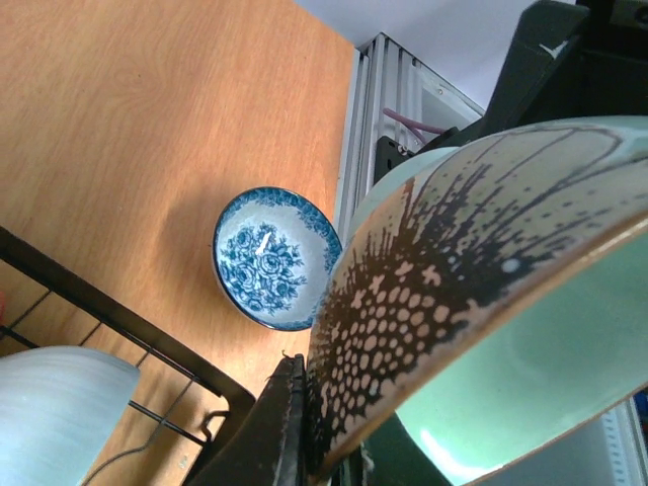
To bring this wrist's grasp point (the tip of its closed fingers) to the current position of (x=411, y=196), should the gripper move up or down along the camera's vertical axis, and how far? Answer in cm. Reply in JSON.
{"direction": "up", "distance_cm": 4.2}

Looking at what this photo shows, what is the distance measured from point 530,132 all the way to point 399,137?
1.630ft

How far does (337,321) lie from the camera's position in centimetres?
6.9

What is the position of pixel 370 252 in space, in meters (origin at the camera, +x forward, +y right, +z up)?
(0.072, 0.009, -0.002)

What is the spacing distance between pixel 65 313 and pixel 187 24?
31.2cm

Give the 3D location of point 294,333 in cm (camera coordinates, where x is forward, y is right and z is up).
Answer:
(35.7, -2.4, -8.4)

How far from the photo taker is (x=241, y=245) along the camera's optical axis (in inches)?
13.47

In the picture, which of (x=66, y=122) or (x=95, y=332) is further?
(x=66, y=122)

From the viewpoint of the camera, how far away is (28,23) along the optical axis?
0.318 meters

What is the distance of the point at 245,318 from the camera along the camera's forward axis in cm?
33.6

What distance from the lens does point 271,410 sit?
0.065 meters

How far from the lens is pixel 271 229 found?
35.9cm

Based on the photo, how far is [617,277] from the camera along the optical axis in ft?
0.386

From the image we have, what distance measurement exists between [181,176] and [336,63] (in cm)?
29.5

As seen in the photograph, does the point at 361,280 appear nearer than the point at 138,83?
Yes

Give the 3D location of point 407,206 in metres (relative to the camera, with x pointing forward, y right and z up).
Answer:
(0.071, 0.015, 0.006)

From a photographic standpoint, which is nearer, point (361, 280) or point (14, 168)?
point (361, 280)

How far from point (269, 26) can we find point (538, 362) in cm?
47.9

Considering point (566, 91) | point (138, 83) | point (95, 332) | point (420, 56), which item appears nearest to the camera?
point (566, 91)

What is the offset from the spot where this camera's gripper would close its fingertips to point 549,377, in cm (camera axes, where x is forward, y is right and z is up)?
(4.1, 7.9, -1.4)

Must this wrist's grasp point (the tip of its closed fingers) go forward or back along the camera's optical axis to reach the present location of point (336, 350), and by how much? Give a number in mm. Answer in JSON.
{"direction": "back", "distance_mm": 31}

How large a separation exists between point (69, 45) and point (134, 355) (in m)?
0.264

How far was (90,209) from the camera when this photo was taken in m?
0.296

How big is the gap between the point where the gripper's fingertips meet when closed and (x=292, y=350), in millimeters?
263

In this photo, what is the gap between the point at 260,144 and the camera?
1.342ft

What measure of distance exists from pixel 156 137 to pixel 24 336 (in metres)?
0.186

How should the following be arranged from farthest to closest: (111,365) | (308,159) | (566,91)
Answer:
1. (308,159)
2. (111,365)
3. (566,91)
